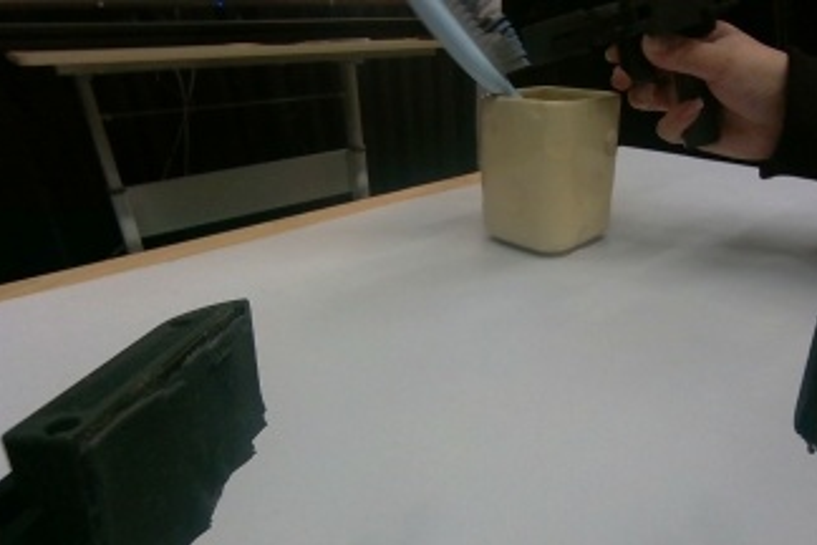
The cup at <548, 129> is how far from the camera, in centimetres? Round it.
It's roughly 37 centimetres from the lens.
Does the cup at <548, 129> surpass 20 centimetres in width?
No
